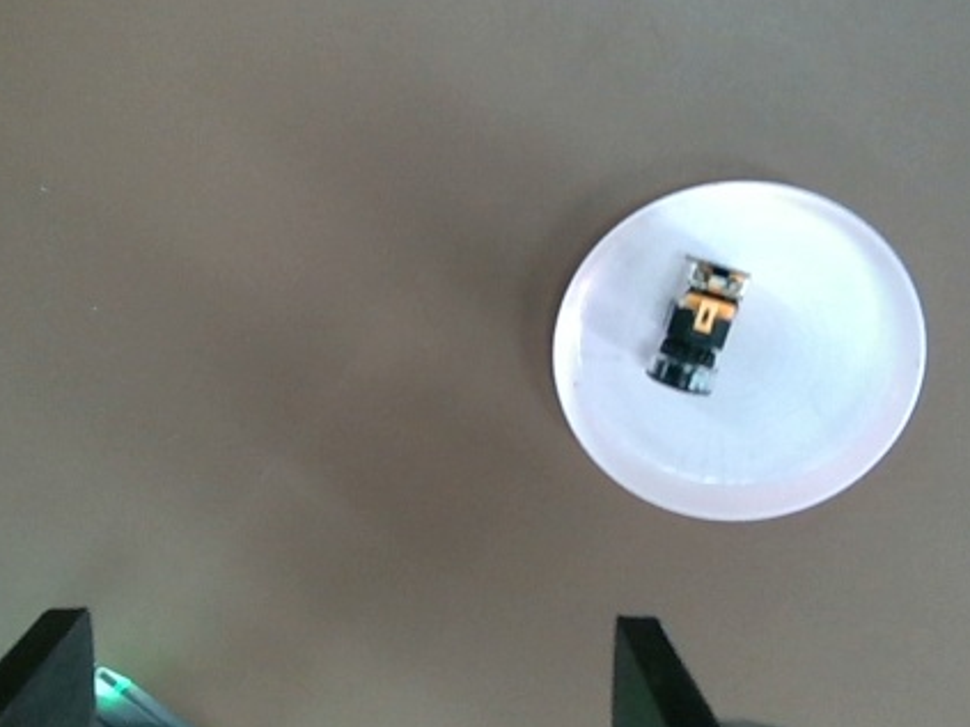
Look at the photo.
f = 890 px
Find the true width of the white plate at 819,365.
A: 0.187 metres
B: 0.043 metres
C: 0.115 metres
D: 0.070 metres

A

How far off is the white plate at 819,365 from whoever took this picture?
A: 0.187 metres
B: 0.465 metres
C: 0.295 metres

B

